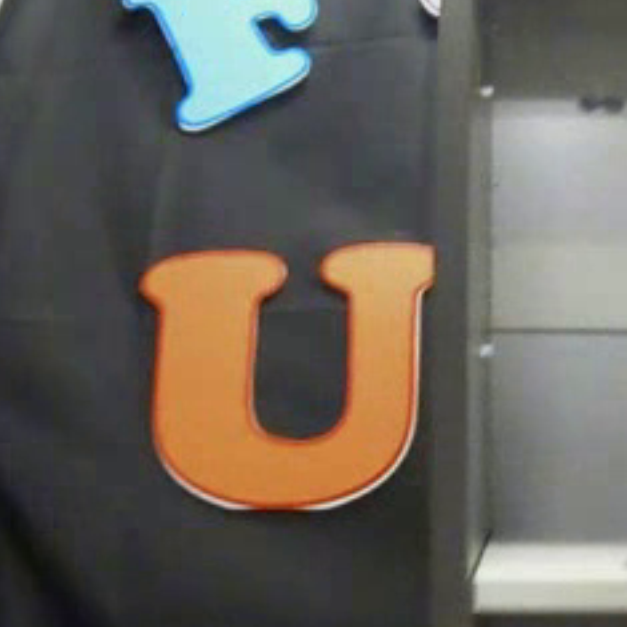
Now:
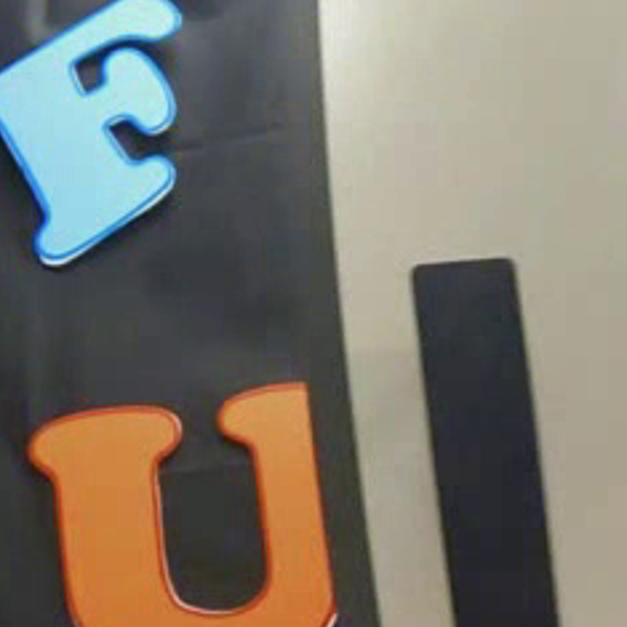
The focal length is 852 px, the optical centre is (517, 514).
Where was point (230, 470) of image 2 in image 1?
[326, 313]
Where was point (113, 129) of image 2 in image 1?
[259, 23]
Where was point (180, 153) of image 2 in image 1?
[317, 48]
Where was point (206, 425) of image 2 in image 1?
[309, 272]
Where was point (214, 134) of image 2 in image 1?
[350, 36]
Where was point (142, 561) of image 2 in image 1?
[230, 389]
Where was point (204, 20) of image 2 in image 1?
out of view
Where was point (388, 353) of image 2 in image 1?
moved
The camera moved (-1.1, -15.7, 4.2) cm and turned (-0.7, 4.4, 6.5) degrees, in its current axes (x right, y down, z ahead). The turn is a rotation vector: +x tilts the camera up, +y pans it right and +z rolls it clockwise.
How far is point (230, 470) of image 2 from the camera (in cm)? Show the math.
Match in image 1: (326, 313)
Lens distortion: too large to triangulate
Estimated depth ≈ 72.1 cm
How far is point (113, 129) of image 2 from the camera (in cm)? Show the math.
Match in image 1: (259, 23)
Lens distortion: too large to triangulate
Estimated depth ≈ 70.7 cm
